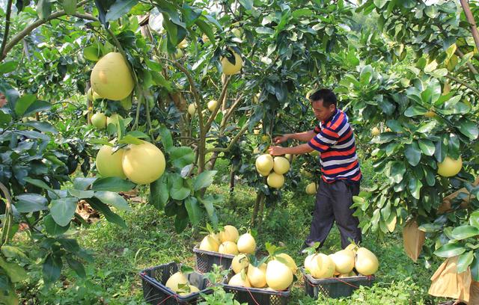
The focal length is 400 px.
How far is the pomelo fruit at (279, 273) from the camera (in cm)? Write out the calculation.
Opposite edges: (276, 260), (276, 290)
True span ≈ 19.4 cm
Span in the image = 290 - 260 = 30 px
Distance = focal length · true span / span in the image = 400 · 19.4 / 30 = 258.7 cm
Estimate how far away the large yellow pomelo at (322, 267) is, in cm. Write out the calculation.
Opposite edges: (309, 266), (335, 266)
True span ≈ 18.3 cm
Span in the image = 335 - 309 = 26 px
Distance = focal length · true span / span in the image = 400 · 18.3 / 26 = 281.5 cm
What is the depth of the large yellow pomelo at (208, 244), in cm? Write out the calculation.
Opposite edges: (200, 243), (219, 243)
True span ≈ 15.3 cm
Span in the image = 219 - 200 = 19 px
Distance = focal length · true span / span in the image = 400 · 15.3 / 19 = 322.1 cm
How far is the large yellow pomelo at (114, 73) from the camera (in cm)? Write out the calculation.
Opposite edges: (112, 52), (112, 100)
True span ≈ 15.0 cm
Span in the image = 100 - 52 = 48 px
Distance = focal length · true span / span in the image = 400 · 15.0 / 48 = 125.0 cm
